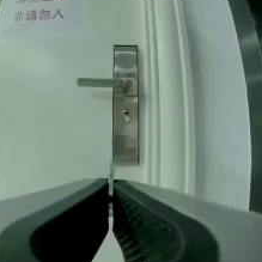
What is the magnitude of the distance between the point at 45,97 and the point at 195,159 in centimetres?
43.1

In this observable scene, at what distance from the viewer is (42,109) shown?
0.472 metres

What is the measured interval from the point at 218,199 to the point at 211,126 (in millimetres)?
198

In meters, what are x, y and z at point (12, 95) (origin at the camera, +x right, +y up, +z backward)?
(-0.350, 0.093, -0.463)

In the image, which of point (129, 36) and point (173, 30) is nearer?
point (173, 30)

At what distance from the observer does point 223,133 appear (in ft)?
1.569

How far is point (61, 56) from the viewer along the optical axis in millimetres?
471

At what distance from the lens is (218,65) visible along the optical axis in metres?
0.476

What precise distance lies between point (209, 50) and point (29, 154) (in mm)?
597

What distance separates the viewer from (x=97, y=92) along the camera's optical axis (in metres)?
0.482

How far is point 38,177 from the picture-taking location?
47.6 centimetres

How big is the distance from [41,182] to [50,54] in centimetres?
37.2

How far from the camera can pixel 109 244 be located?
47.3 cm

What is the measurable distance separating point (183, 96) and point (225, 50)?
21.4 centimetres

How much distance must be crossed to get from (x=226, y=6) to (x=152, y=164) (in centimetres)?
55.4

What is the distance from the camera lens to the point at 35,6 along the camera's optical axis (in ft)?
1.497

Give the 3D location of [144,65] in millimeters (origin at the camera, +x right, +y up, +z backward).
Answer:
(39, 181, -480)

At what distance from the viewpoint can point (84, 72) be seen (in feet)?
1.565

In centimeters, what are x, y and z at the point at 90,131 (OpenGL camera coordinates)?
(-10.8, -0.2, -48.3)
